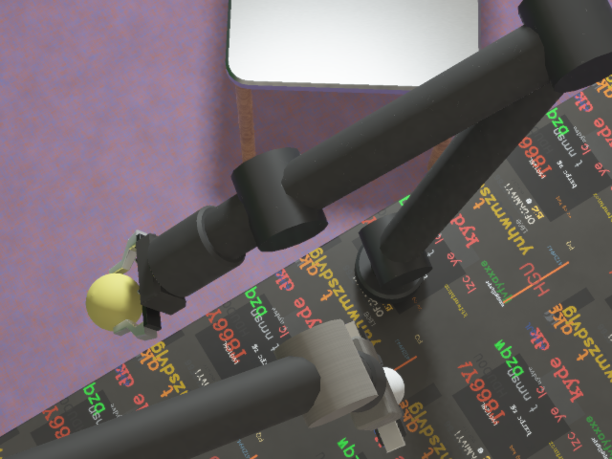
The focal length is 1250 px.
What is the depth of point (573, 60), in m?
0.94
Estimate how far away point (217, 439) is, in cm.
84.9
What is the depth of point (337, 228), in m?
2.54
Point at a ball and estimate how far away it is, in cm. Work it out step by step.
Location: (113, 300)
Edges: (86, 305), (140, 298)
Size in pixels = √((140 - 86)² + (305 - 298)²) = 54 px
Real size ≈ 5.1 cm
Distance = focal length · real size / size in pixels = 1250 · 5.1 / 54 = 118.1 cm
